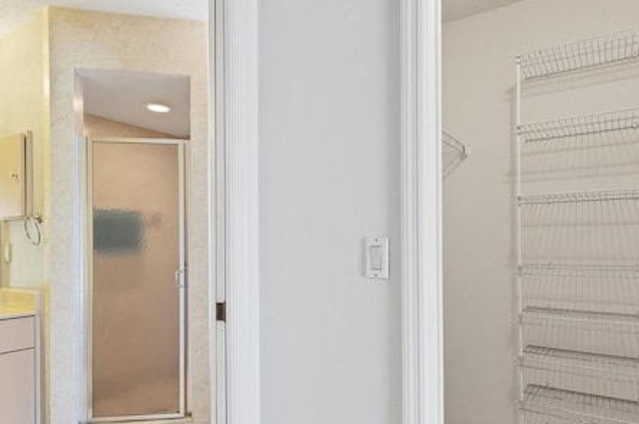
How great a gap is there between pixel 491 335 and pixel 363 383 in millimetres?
1682

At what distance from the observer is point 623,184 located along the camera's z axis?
222 cm

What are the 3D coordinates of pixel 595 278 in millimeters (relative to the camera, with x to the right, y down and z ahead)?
(1494, 358, 2271)

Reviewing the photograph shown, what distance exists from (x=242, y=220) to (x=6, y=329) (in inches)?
81.9

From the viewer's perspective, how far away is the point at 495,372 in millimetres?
2565

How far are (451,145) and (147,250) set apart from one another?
211 cm

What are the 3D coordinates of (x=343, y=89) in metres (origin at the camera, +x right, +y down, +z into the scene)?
(0.07, -0.36, 1.34)

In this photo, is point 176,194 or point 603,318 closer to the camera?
point 603,318

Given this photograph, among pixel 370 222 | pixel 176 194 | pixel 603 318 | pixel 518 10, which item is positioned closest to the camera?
pixel 370 222

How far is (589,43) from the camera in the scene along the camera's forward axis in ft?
7.79

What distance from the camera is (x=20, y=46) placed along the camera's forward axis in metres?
3.07

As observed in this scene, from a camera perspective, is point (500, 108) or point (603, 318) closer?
point (603, 318)

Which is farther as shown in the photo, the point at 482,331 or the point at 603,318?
the point at 482,331

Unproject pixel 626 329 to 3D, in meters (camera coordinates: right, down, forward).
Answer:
(1.60, 0.61, 2.15)

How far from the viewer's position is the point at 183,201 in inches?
124

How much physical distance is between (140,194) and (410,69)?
7.94 ft

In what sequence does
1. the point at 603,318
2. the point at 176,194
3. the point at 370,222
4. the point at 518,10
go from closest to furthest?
the point at 370,222, the point at 603,318, the point at 518,10, the point at 176,194

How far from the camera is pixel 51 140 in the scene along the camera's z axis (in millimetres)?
2841

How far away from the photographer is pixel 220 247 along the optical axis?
146 cm

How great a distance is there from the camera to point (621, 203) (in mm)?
2222

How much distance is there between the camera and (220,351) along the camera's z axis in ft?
4.74

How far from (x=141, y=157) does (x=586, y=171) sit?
2.78 metres

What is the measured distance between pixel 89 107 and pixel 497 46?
296 centimetres
